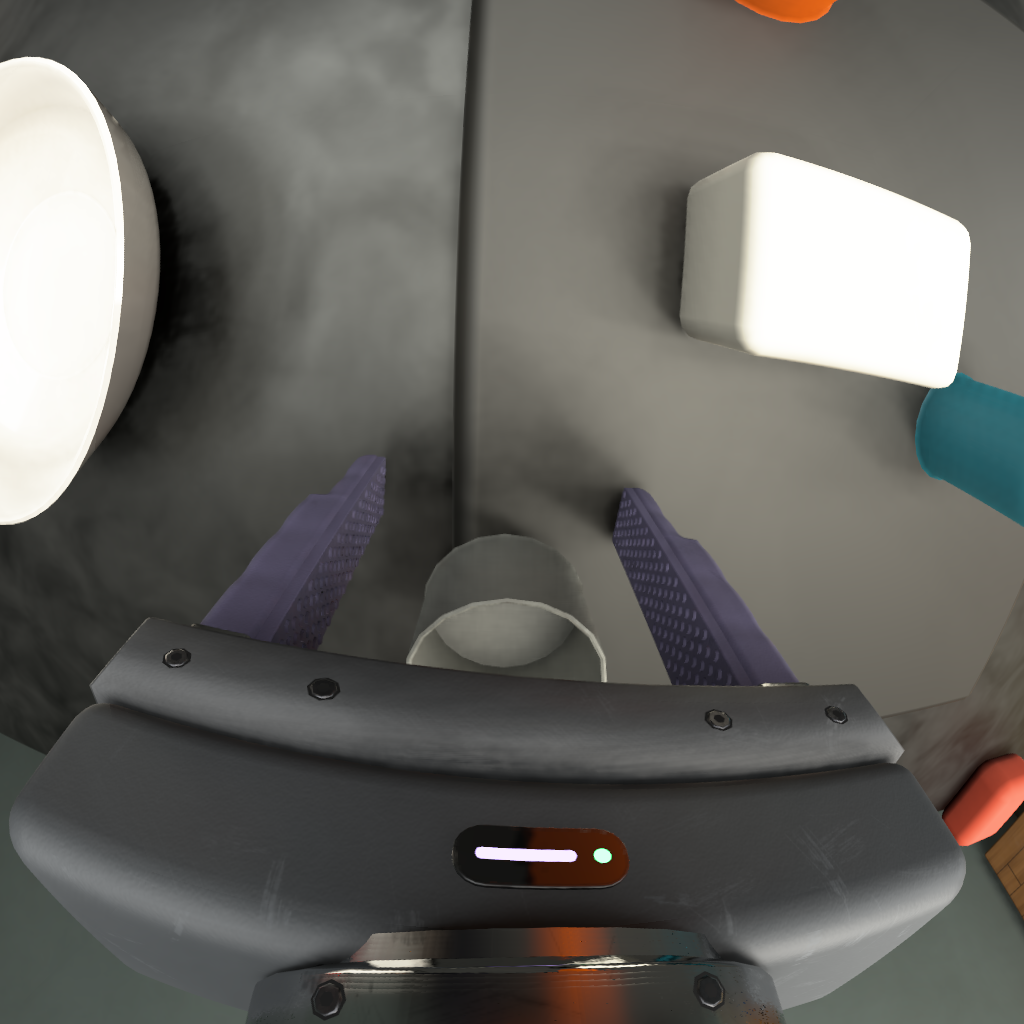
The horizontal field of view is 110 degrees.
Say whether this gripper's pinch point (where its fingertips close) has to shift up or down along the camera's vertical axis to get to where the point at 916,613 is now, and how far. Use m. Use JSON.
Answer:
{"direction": "down", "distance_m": 0.063}

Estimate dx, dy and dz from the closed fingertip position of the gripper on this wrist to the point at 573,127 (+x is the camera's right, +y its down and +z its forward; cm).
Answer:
(2.5, -13.1, -5.5)

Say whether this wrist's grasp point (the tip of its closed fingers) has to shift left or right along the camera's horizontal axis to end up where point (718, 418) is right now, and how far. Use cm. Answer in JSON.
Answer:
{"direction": "right", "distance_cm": 8.5}

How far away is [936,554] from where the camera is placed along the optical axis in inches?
8.91

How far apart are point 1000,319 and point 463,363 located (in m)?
0.268

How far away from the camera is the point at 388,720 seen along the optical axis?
66mm

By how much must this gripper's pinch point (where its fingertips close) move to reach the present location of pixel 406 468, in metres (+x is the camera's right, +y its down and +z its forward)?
(-0.042, -0.014, 0.020)

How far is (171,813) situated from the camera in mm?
43

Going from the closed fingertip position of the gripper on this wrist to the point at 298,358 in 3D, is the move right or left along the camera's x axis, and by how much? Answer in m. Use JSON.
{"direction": "left", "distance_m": 0.087}

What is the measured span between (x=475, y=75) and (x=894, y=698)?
0.399 m

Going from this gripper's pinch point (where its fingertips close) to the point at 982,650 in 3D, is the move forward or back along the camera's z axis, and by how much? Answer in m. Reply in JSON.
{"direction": "forward", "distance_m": 0.052}

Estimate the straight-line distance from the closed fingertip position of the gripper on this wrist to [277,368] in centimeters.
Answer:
11.3

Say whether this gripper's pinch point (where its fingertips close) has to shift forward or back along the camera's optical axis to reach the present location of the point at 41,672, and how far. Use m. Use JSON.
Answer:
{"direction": "forward", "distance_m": 0.071}

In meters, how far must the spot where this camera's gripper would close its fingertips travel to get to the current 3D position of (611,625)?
0.078

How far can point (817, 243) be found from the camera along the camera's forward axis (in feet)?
0.376

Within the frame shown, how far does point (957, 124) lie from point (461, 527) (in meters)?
0.307

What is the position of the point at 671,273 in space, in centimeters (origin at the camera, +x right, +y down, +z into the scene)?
(5.8, -8.7, 17.5)

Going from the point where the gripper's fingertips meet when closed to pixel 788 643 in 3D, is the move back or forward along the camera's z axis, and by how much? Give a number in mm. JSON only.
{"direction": "forward", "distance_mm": 34}

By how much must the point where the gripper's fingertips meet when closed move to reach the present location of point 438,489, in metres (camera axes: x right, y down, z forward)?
(-0.029, -0.005, 0.024)

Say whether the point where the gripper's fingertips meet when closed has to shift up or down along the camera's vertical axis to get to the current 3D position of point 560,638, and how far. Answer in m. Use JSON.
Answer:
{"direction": "down", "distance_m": 0.061}
